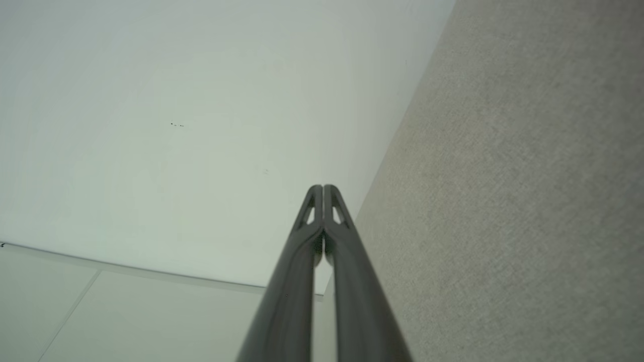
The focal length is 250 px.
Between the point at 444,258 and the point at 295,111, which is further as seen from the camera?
the point at 295,111

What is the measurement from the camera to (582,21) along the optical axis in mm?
144

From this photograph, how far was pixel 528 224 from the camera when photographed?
15.7cm

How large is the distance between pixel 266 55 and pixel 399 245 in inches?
19.32

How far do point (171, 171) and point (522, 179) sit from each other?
84.0 cm

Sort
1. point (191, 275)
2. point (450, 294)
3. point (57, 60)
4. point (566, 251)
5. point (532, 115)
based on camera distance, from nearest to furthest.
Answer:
point (566, 251)
point (532, 115)
point (450, 294)
point (57, 60)
point (191, 275)

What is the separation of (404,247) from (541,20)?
24.5 cm

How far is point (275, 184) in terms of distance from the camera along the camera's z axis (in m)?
0.757

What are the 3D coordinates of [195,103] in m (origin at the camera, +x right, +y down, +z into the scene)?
(-0.323, -0.193, 0.631)

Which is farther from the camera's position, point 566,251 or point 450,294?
point 450,294

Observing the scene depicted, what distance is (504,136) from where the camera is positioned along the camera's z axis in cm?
18.7

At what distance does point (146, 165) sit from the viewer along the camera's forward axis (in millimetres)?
747

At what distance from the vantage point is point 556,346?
0.129m

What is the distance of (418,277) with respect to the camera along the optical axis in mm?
257

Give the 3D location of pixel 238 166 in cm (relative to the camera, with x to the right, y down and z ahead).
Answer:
(-24.5, -3.4, 72.9)

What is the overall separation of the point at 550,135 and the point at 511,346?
139 millimetres

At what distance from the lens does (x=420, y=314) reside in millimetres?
244

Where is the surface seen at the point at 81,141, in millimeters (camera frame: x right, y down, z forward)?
(-696, -107, 689)

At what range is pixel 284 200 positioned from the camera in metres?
0.794

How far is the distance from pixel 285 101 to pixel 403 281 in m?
0.488

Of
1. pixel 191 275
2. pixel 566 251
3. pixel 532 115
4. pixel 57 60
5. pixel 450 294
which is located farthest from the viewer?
pixel 191 275

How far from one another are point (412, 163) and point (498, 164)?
0.460 ft

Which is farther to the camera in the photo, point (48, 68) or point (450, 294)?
point (48, 68)
